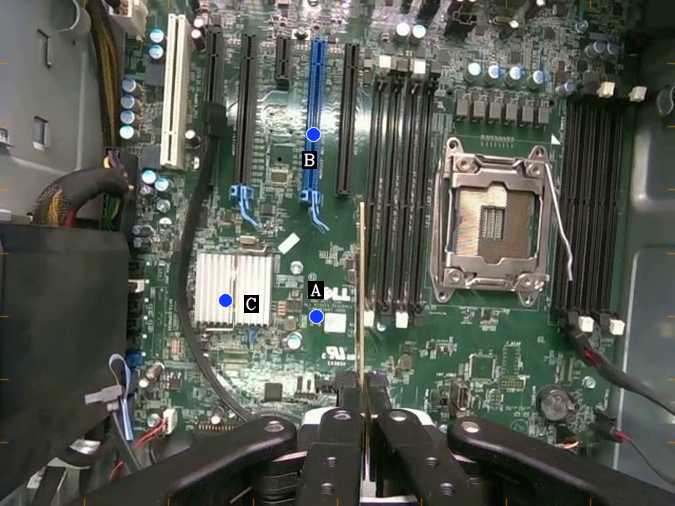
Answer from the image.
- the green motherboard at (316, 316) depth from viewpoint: 25.9 cm
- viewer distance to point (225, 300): 24.8 cm
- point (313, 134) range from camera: 24.9 cm
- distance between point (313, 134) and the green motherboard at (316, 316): 11.1 cm
